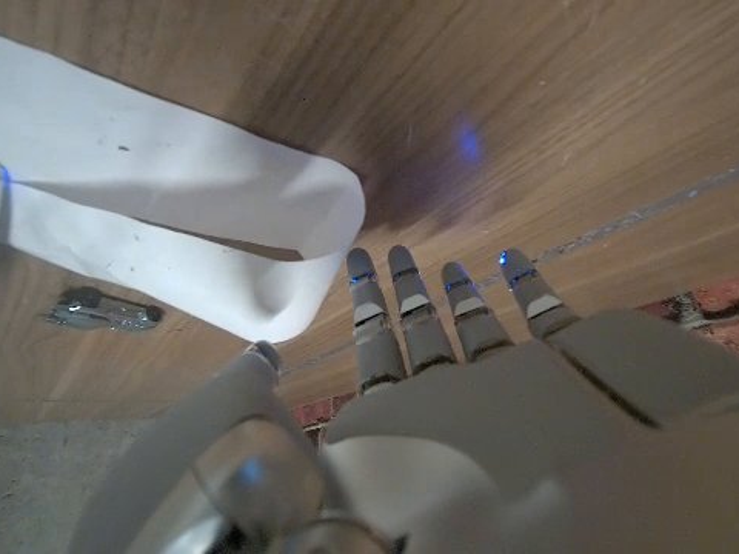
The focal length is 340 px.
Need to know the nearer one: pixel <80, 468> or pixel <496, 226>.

Pixel <496, 226> sits closer.

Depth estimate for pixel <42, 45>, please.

Around 10.8 centimetres.

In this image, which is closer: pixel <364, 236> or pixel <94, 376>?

It looks like pixel <364, 236> is nearer.

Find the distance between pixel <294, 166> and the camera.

Approximately 16.3 centimetres.

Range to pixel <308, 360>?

49.1 centimetres from the camera.

